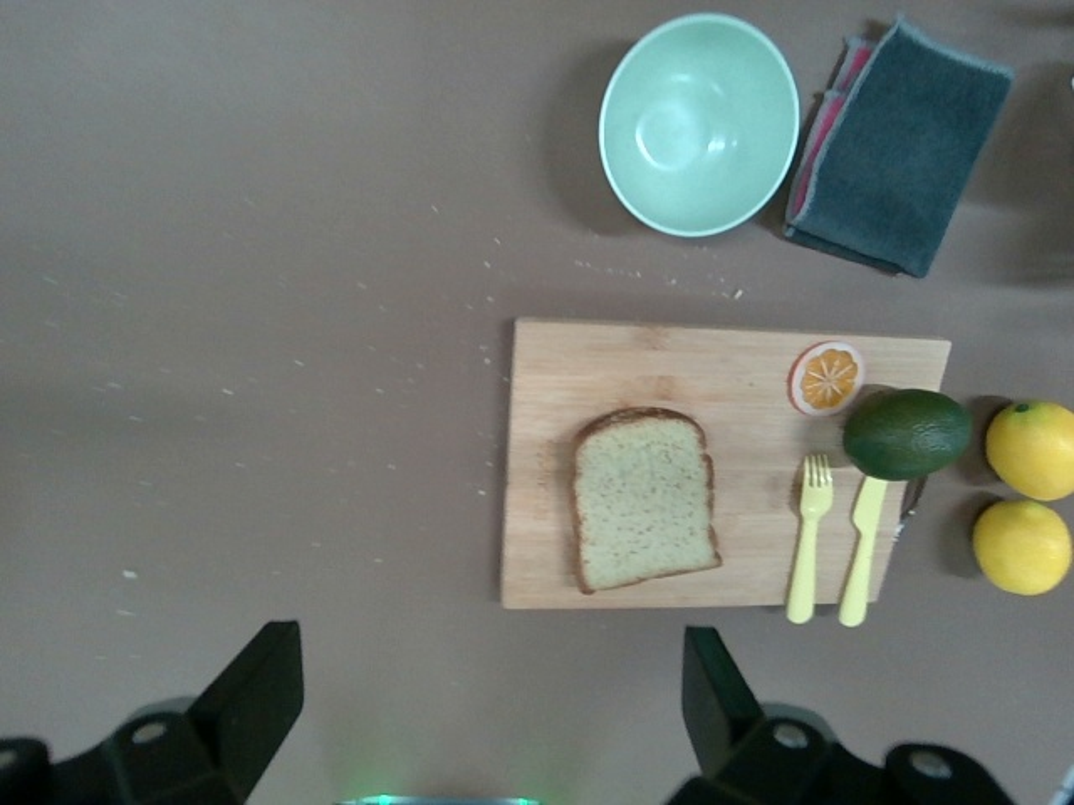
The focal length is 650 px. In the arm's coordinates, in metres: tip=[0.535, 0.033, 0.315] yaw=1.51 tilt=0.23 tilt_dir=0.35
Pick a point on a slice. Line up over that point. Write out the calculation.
Slice: pixel (643, 465)
Going straight down, the gripper lands at: (479, 348)
Error right in the picture ≈ 0.116 m
Error up in the picture ≈ -0.085 m
Picture right, in the arm's axes = (cos(yaw), sin(yaw)) = (cos(1.51), sin(1.51)) = (0.061, 0.998)
Picture up, in the arm's axes = (-sin(yaw), cos(yaw)) = (-0.998, 0.061)
Move = error right × picture right + error up × picture up = 0.116 × (0.061, 0.998) + (-0.085) × (-0.998, 0.061) = (0.092, 0.111) m
Goal = tip + move = (0.535, 0.033) + (0.092, 0.111) = (0.627, 0.144) m
Distance to move = √(0.092² + 0.111²) = 0.144 m
Lined up already (within 0.02 m)? 0.144 ≥ 0.02, so no
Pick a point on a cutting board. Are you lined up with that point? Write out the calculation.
Cutting board: pixel (576, 369)
Going straight down, the gripper lands at: (479, 348)
Error right in the picture ≈ 0.068 m
Error up in the picture ≈ -0.015 m
Picture right, in the arm's axes = (cos(yaw), sin(yaw)) = (cos(1.51), sin(1.51)) = (0.061, 0.998)
Picture up, in the arm's axes = (-sin(yaw), cos(yaw)) = (-0.998, 0.061)
Move = error right × picture right + error up × picture up = 0.068 × (0.061, 0.998) + (-0.015) × (-0.998, 0.061) = (0.019, 0.067) m
Goal = tip + move = (0.535, 0.033) + (0.019, 0.067) = (0.554, 0.100) m
Distance to move = √(0.019² + 0.067²) = 0.070 m
Lined up (within 0.02 m)? 0.070 ≥ 0.02, so no
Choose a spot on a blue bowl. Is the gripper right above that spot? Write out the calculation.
Blue bowl: pixel (698, 109)
Going straight down, the gripper lands at: (479, 348)
Error right in the picture ≈ 0.143 m
Error up in the picture ≈ 0.155 m
Picture right, in the arm's axes = (cos(yaw), sin(yaw)) = (cos(1.51), sin(1.51)) = (0.061, 0.998)
Picture up, in the arm's axes = (-sin(yaw), cos(yaw)) = (-0.998, 0.061)
Move = error right × picture right + error up × picture up = 0.143 × (0.061, 0.998) + 0.155 × (-0.998, 0.061) = (-0.146, 0.152) m
Goal = tip + move = (0.535, 0.033) + (-0.146, 0.152) = (0.389, 0.185) m
Distance to move = √((-0.146)² + 0.152²) = 0.211 m
Lined up (within 0.02 m)? 0.211 ≥ 0.02, so no
